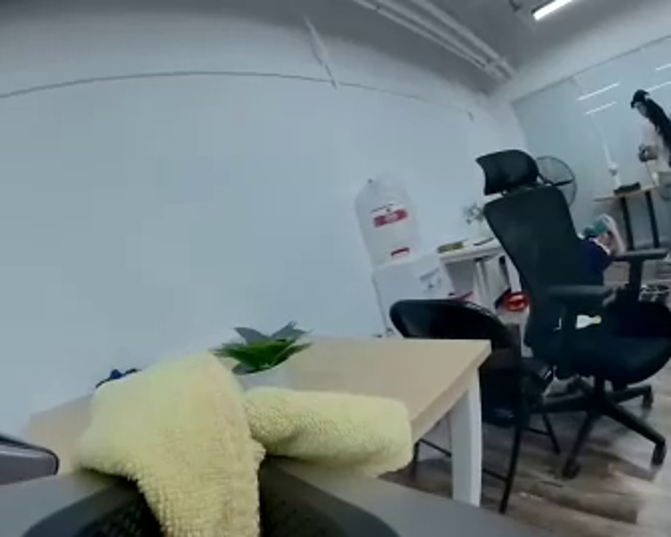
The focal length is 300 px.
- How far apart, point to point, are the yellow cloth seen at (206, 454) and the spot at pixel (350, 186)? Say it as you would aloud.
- one hundred ninety-eight centimetres
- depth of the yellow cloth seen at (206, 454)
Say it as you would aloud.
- five centimetres
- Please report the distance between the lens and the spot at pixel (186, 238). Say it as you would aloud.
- one hundred nineteen centimetres
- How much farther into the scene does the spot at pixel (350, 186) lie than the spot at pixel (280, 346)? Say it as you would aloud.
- one hundred forty-eight centimetres
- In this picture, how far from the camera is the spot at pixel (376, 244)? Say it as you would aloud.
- one hundred eighty-eight centimetres
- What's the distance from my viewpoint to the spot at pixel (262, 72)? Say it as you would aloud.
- one hundred sixty-eight centimetres
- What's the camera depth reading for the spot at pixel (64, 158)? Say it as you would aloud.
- eighty-eight centimetres
